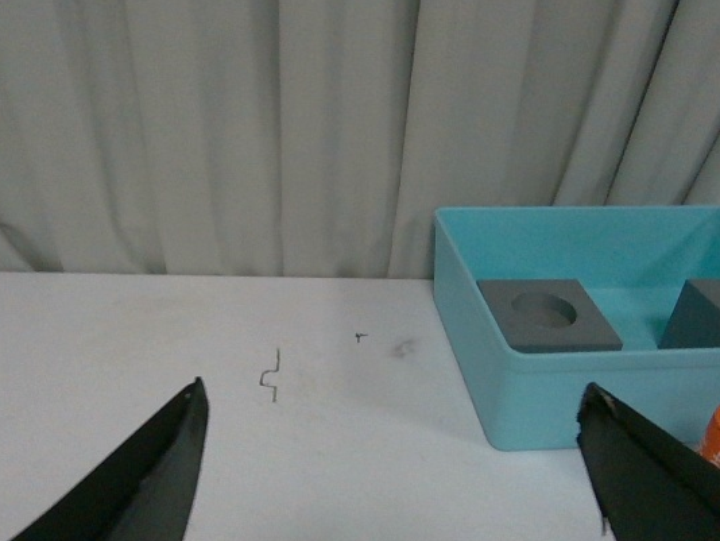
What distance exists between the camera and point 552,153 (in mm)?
553

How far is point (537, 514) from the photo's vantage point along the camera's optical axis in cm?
37.3

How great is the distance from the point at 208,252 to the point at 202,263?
0.059 ft

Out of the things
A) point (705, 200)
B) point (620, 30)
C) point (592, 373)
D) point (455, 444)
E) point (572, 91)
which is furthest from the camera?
point (705, 200)

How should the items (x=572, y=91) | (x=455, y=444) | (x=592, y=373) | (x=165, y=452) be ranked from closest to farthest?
(x=165, y=452)
(x=592, y=373)
(x=455, y=444)
(x=572, y=91)

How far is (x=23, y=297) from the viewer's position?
56.9 cm

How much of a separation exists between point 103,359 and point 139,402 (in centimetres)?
7.5

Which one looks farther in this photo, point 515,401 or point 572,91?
point 572,91

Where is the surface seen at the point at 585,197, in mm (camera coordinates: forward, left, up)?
(572, -235, 76)

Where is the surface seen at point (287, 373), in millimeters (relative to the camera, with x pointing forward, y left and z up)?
(486, 66, -93)

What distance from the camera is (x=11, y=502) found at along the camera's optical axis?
36.1 cm

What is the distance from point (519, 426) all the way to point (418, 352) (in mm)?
136

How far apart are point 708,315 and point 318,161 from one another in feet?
1.21

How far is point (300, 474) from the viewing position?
0.39m

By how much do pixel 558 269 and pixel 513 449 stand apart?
0.825ft

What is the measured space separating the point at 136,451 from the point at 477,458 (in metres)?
0.38

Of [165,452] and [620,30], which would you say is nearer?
[165,452]

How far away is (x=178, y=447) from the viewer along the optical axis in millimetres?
82

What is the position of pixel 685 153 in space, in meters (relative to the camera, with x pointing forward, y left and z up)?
(0.548, -0.323, 0.117)

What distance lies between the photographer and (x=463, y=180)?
0.55 metres

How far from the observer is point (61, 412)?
43.5 centimetres

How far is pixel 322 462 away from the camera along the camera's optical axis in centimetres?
40.3

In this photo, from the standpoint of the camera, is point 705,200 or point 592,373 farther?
point 705,200
